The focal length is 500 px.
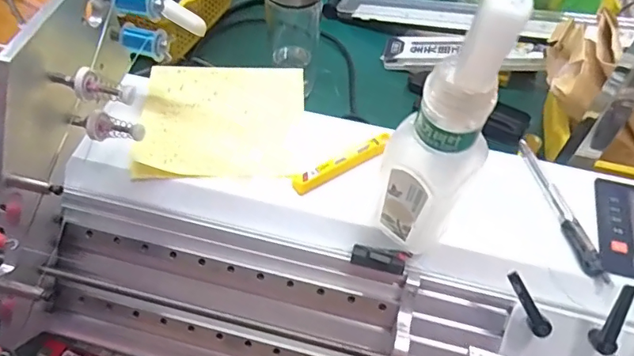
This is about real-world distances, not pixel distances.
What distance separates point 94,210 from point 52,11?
0.517 feet

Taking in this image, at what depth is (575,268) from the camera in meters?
0.391

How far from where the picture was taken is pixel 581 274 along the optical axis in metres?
0.390

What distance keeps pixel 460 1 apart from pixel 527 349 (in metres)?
0.674

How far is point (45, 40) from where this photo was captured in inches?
13.74

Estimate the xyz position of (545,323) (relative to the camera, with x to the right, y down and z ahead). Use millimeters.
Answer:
(162, 104, 351)

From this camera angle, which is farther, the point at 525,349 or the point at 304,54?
the point at 304,54

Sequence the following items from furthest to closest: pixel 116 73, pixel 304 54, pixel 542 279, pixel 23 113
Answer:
pixel 304 54
pixel 116 73
pixel 542 279
pixel 23 113

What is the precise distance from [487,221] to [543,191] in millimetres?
57

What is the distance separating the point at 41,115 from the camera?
372 millimetres

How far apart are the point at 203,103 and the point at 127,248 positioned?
15.4 centimetres

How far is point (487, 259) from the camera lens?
0.404 m

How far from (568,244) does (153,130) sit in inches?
14.21

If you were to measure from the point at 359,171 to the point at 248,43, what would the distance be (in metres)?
0.503

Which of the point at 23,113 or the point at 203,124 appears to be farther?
the point at 203,124

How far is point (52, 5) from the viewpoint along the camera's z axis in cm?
35.0

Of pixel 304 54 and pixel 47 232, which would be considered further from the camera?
pixel 304 54

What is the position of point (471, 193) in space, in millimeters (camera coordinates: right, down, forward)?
(132, 14, 429)

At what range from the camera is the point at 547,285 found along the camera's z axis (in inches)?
15.58

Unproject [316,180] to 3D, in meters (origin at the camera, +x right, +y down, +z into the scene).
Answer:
(-0.001, 0.003, 0.425)

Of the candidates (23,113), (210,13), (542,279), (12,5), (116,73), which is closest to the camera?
(23,113)

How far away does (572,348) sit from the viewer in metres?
0.372

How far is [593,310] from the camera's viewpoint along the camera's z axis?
390mm
